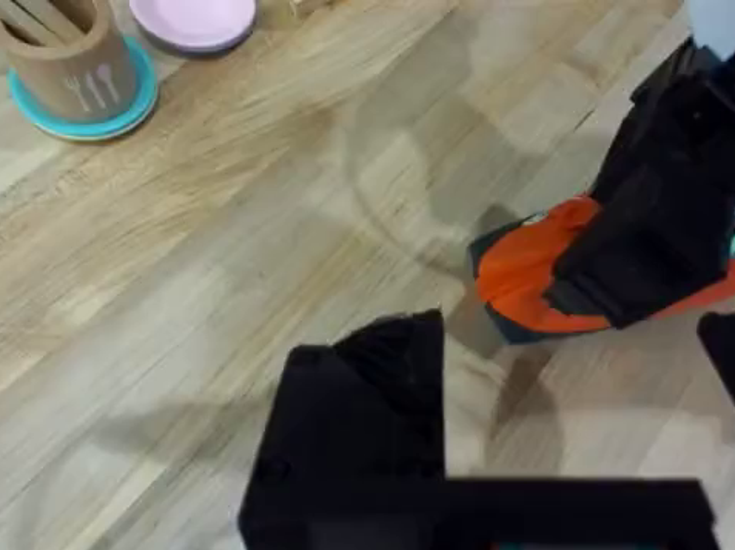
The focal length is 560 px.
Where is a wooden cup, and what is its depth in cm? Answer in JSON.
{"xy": [77, 76], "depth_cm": 30.3}
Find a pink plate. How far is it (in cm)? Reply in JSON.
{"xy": [194, 23], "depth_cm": 37.8}
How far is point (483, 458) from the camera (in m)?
0.35
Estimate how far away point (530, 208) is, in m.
0.41
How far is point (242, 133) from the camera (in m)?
0.38
